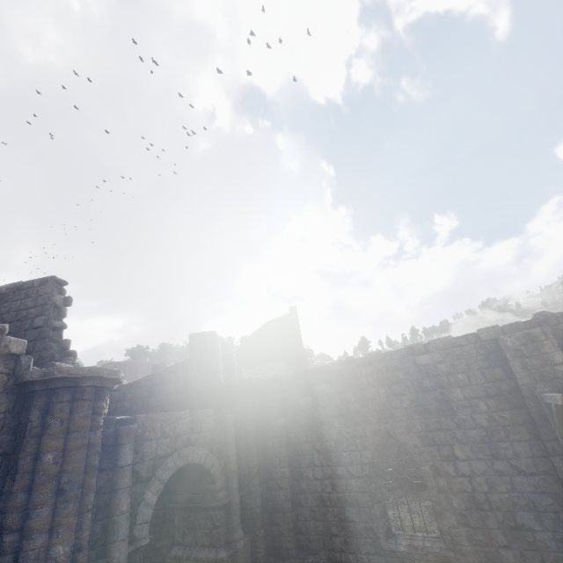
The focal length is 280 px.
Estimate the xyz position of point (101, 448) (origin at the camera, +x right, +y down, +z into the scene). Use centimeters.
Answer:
(-460, 426, 719)

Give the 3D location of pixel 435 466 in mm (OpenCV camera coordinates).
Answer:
(4932, 5915, 8992)

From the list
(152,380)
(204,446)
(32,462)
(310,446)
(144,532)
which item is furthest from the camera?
(152,380)

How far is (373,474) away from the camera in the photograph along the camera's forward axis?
9828mm

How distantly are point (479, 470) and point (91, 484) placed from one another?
10562mm

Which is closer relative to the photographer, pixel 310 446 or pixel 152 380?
pixel 310 446

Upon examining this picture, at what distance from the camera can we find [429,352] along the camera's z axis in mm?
10055

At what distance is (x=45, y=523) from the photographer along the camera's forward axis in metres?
5.61

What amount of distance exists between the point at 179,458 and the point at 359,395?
21.8ft

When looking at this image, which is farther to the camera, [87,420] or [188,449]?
[188,449]

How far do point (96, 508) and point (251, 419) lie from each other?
6144mm

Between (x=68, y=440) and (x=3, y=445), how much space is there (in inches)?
48.4

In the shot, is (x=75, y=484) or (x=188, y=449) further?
(x=188, y=449)

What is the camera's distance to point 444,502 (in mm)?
8609

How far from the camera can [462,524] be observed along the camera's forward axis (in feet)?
27.1

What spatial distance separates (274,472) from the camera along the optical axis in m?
11.4

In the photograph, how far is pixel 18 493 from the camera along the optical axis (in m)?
5.73

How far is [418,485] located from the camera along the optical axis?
16703mm

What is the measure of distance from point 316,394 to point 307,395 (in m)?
0.49

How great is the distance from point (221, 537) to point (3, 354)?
8670mm

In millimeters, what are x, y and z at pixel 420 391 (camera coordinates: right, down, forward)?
(4891, 3873, 9875)

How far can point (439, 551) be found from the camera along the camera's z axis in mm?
8336

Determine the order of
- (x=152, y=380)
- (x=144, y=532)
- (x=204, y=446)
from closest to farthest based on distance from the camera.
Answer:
(x=144, y=532)
(x=204, y=446)
(x=152, y=380)
